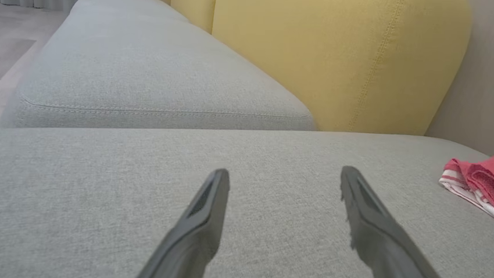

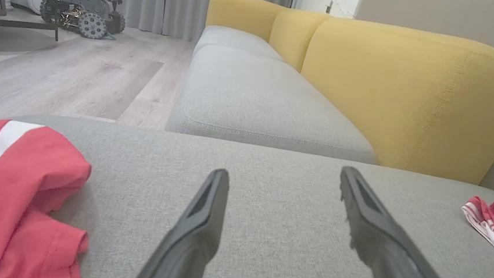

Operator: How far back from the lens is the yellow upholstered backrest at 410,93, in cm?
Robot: Looks like 73.8 cm.
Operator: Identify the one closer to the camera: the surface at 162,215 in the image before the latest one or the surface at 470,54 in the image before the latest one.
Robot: the surface at 162,215 in the image before the latest one
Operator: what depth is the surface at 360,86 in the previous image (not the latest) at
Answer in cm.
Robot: Close to 60.0 cm.
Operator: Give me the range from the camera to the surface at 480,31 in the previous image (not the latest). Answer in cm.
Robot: 62.9 cm from the camera.
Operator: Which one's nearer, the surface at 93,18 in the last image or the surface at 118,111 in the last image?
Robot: I'd say the surface at 118,111 in the last image.
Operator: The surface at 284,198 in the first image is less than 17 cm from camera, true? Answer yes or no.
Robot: no
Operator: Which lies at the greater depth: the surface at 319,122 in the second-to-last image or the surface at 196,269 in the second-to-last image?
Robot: I'd go with the surface at 319,122 in the second-to-last image.
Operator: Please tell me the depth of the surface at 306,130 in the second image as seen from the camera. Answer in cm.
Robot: 73.1 cm, roughly.
